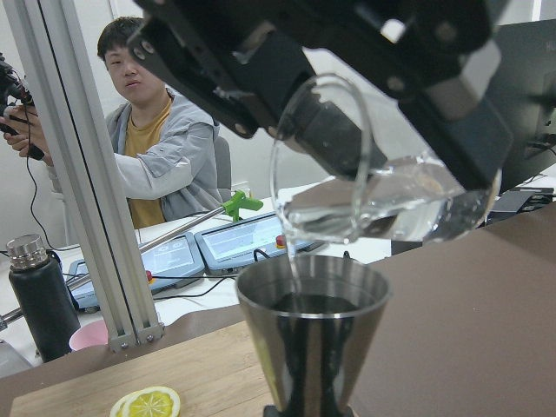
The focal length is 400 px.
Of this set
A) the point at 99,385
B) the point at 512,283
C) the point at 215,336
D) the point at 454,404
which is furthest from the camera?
the point at 512,283

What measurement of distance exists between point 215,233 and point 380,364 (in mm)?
658

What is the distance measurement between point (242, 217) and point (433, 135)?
101.9cm

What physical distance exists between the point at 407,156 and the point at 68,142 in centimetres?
39.4

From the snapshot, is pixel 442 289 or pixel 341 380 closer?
pixel 341 380

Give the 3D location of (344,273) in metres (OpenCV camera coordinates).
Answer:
(0.028, 0.027, 0.172)

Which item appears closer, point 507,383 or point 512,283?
point 507,383

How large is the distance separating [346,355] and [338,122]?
3.65 inches

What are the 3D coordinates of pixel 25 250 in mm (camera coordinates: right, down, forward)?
(-384, 60, 612)

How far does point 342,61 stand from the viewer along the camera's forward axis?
0.130 m

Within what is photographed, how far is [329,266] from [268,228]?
86.4cm

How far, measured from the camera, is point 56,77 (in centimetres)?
41.3

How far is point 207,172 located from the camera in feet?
4.309

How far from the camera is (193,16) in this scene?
156mm

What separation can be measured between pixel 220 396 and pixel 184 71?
0.350 metres

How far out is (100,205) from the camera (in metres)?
0.468

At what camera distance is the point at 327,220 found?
167mm

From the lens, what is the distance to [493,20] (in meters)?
0.099

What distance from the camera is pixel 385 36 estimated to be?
0.394ft

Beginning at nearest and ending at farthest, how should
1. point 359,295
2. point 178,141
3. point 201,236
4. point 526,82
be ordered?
point 359,295
point 526,82
point 201,236
point 178,141

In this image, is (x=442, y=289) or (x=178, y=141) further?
(x=178, y=141)

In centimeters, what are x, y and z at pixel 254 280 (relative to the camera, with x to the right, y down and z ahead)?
(-1.0, 2.9, 16.9)

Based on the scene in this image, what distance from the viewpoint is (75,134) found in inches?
17.16
